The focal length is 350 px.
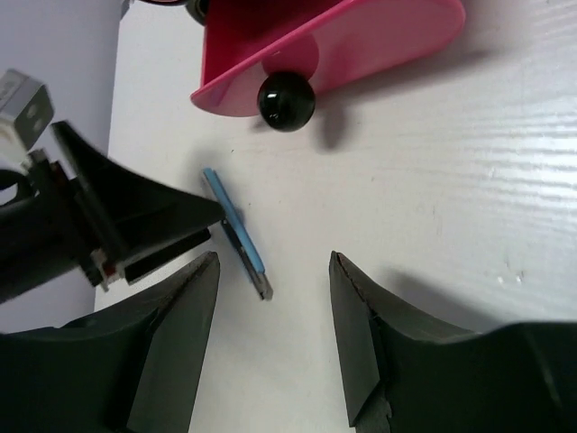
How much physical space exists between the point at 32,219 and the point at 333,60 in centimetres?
20.3

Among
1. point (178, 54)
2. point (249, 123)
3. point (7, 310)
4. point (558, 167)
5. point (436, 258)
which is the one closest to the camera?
point (558, 167)

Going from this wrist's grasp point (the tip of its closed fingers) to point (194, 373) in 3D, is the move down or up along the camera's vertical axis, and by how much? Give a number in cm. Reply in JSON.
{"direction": "down", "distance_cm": 3.2}

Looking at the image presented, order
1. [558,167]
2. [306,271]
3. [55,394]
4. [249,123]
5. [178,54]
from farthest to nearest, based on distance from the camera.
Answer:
1. [178,54]
2. [249,123]
3. [306,271]
4. [558,167]
5. [55,394]

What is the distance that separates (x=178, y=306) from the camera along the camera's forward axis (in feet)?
0.310

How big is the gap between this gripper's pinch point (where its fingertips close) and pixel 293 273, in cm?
7.6

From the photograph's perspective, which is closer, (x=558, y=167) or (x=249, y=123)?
(x=558, y=167)

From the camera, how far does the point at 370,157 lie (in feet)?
0.589

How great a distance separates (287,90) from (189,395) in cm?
13.9

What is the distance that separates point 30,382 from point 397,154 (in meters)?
0.157

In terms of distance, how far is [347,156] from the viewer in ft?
0.630

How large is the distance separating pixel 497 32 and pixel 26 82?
0.945ft

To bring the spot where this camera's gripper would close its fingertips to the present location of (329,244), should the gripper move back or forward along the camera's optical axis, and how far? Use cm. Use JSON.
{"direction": "forward", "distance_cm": 5.0}

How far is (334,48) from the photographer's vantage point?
6.00 inches

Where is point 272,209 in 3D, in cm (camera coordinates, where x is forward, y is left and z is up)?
(24.6, 1.1, 0.8)

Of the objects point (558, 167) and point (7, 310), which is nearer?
point (558, 167)

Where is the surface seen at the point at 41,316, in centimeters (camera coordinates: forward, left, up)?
(73.8, 52.4, -19.9)

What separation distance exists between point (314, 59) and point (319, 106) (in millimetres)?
51

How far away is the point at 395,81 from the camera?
170mm

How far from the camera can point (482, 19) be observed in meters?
0.138

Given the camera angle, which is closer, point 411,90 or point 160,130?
point 411,90

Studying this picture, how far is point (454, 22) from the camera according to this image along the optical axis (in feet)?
0.418

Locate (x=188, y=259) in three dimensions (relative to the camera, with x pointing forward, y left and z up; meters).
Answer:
(0.355, 0.101, -0.038)

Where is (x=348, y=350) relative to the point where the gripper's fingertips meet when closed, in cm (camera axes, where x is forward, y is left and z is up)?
(-4.3, -2.4, -2.2)

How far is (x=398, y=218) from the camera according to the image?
0.540 feet

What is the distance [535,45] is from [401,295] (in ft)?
0.356

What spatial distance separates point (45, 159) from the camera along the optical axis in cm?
22.7
